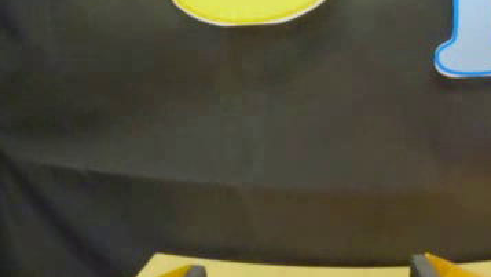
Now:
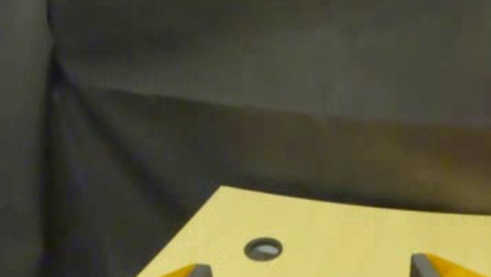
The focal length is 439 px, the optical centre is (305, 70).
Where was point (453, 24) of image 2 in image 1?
[359, 94]
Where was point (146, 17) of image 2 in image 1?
[73, 93]
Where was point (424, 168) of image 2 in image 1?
[344, 228]
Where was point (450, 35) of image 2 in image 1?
[357, 105]
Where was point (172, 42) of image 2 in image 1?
[98, 117]
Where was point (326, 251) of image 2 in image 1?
out of view
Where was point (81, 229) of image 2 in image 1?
out of view
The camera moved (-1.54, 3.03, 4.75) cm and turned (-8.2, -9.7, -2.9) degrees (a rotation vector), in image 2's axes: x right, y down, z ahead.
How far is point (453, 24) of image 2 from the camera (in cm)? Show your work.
Same point in image 1: (359, 94)
Lens distortion: too large to triangulate
Estimated depth ≈ 59.8 cm
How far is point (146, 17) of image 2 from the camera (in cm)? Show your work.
Same point in image 1: (73, 93)
Lens distortion: too large to triangulate
Estimated depth ≈ 77.7 cm
